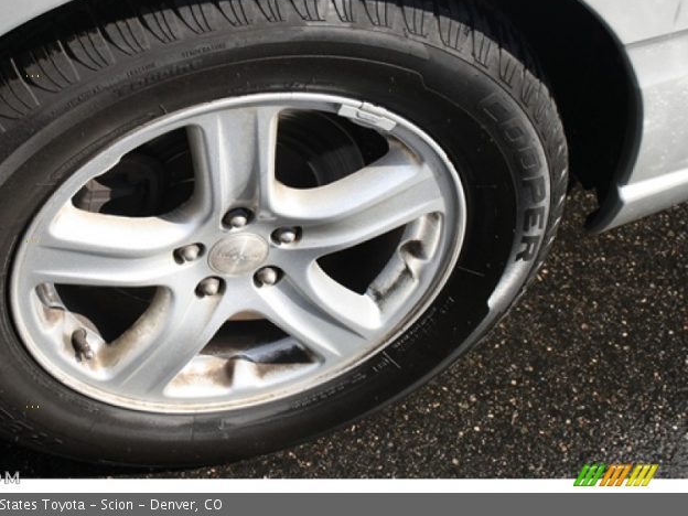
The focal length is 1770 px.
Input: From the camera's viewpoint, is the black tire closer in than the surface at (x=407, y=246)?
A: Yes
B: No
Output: A
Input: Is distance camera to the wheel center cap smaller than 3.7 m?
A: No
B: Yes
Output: B
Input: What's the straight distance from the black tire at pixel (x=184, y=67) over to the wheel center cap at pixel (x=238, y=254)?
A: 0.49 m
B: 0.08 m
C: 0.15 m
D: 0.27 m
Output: D
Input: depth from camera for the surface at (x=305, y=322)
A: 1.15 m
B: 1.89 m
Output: B
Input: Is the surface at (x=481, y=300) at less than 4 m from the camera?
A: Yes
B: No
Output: A
